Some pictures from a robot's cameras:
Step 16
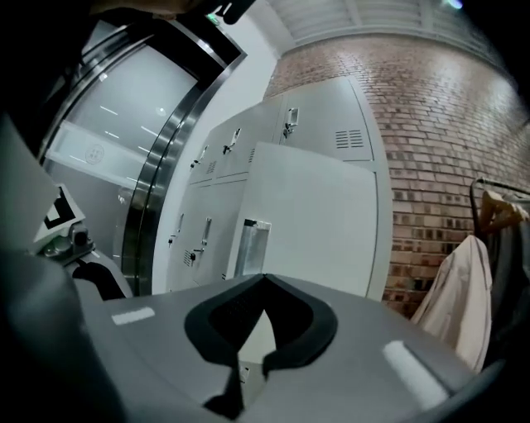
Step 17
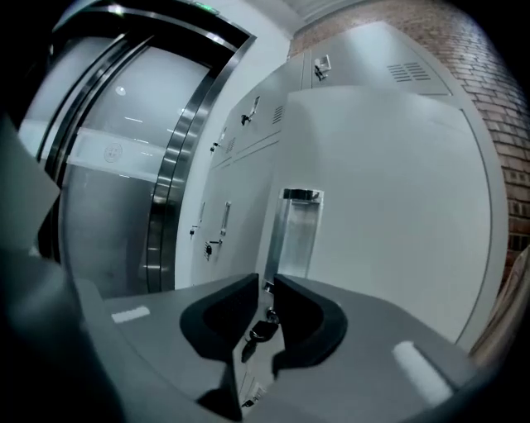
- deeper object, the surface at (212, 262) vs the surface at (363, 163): The surface at (212, 262).
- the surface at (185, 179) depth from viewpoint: 60.4 cm.
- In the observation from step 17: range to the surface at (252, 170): 31.8 cm.
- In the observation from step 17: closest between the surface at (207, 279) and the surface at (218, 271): The surface at (218, 271).
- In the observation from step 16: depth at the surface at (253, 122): 50.3 cm.
